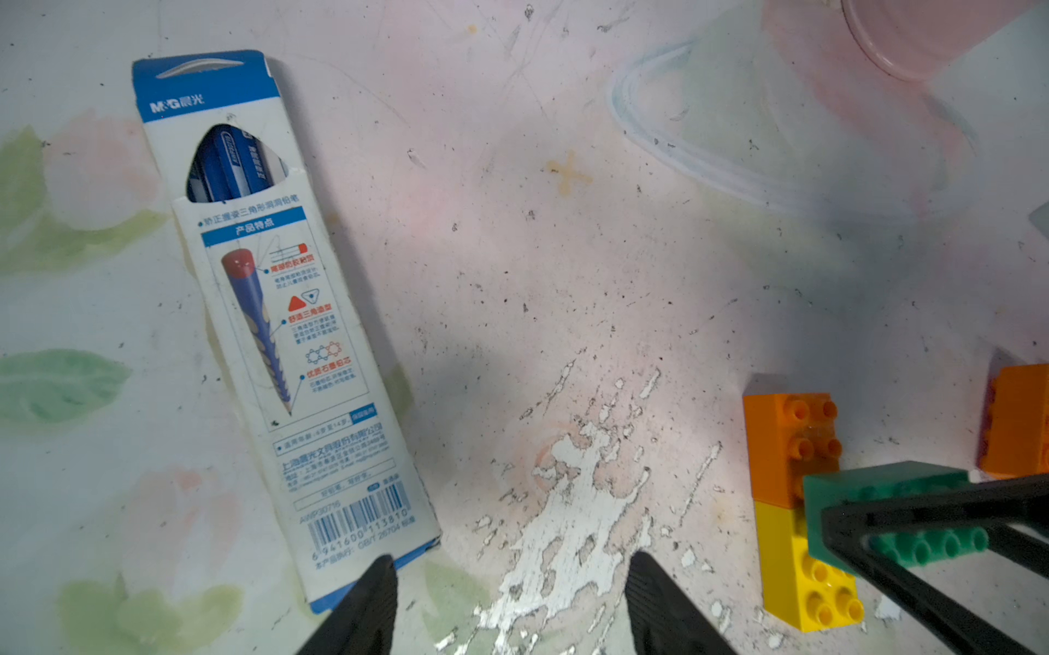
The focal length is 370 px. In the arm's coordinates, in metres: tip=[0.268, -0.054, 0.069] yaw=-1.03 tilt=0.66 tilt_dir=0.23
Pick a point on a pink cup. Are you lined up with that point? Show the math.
Pink cup: at (912, 35)
Spot straight below the gripper: (478, 501)
Error right in the image ~ 0.254 m
Error up in the image ~ 0.244 m
Image right, in the arm's axes = (cos(yaw), sin(yaw)) = (cos(-1.03), sin(-1.03)) = (0.515, -0.857)
Image up, in the arm's axes = (-sin(yaw), cos(yaw)) = (0.857, 0.515)
Move = error right * image right + error up * image up = 0.254 * (0.515, -0.857) + 0.244 * (0.857, 0.515) = (0.340, -0.092) m
New position = tip + move = (0.268, -0.054) + (0.340, -0.092) = (0.608, -0.146) m
Length of the move = sqrt(0.340**2 + (-0.092)**2) = 0.352 m
Lined up (within 0.02 m)? 0.352 >= 0.02, so no
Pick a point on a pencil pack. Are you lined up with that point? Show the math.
Pencil pack: at (351, 503)
Spot straight below the gripper: (478, 501)
Error right in the image ~ -0.047 m
Error up in the image ~ 0.005 m
Image right, in the arm's axes = (cos(yaw), sin(yaw)) = (cos(-1.03), sin(-1.03)) = (0.515, -0.857)
Image up, in the arm's axes = (-sin(yaw), cos(yaw)) = (0.857, 0.515)
Move = error right * image right + error up * image up = -0.047 * (0.515, -0.857) + 0.005 * (0.857, 0.515) = (-0.020, 0.043) m
New position = tip + move = (0.268, -0.054) + (-0.020, 0.043) = (0.248, -0.011) m
Length of the move = sqrt((-0.020)**2 + 0.043**2) = 0.047 m
Lined up (within 0.02 m)? 0.047 >= 0.02, so no
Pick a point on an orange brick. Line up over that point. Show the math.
Orange brick: at (792, 444)
Spot straight below the gripper: (478, 501)
Error right in the image ~ 0.137 m
Error up in the image ~ 0.022 m
Image right, in the arm's axes = (cos(yaw), sin(yaw)) = (cos(-1.03), sin(-1.03)) = (0.515, -0.857)
Image up, in the arm's axes = (-sin(yaw), cos(yaw)) = (0.857, 0.515)
Move = error right * image right + error up * image up = 0.137 * (0.515, -0.857) + 0.022 * (0.857, 0.515) = (0.089, -0.106) m
New position = tip + move = (0.268, -0.054) + (0.089, -0.106) = (0.357, -0.160) m
Length of the move = sqrt(0.089**2 + (-0.106)**2) = 0.138 m
Lined up before moving (within 0.02 m)? 0.138 >= 0.02, so no
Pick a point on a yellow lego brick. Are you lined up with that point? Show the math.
Yellow lego brick: at (810, 592)
Spot straight below the gripper: (478, 501)
Error right in the image ~ 0.142 m
Error up in the image ~ -0.037 m
Image right, in the arm's axes = (cos(yaw), sin(yaw)) = (cos(-1.03), sin(-1.03)) = (0.515, -0.857)
Image up, in the arm's axes = (-sin(yaw), cos(yaw)) = (0.857, 0.515)
Move = error right * image right + error up * image up = 0.142 * (0.515, -0.857) + (-0.037) * (0.857, 0.515) = (0.041, -0.141) m
New position = tip + move = (0.268, -0.054) + (0.041, -0.141) = (0.309, -0.195) m
Length of the move = sqrt(0.041**2 + (-0.141)**2) = 0.147 m
Lined up (within 0.02 m)? 0.147 >= 0.02, so no
